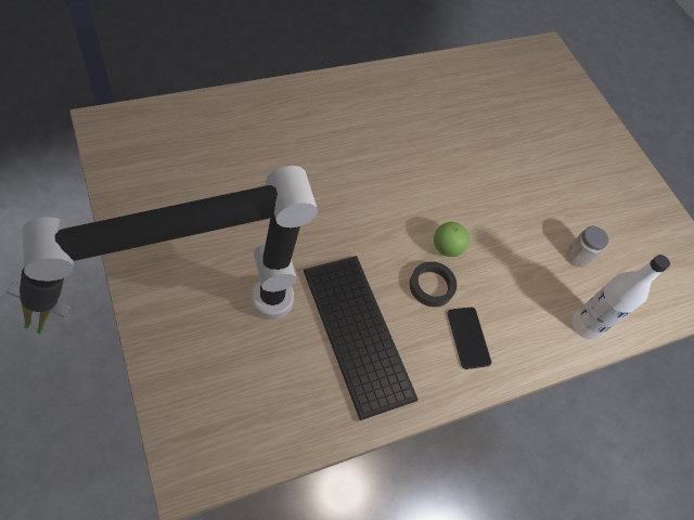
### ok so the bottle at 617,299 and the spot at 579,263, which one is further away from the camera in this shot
spot at 579,263

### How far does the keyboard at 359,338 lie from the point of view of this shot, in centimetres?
132

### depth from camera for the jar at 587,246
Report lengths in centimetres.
144

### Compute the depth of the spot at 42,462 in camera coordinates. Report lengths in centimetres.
195

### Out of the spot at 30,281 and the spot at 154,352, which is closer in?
spot at 30,281

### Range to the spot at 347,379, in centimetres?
127

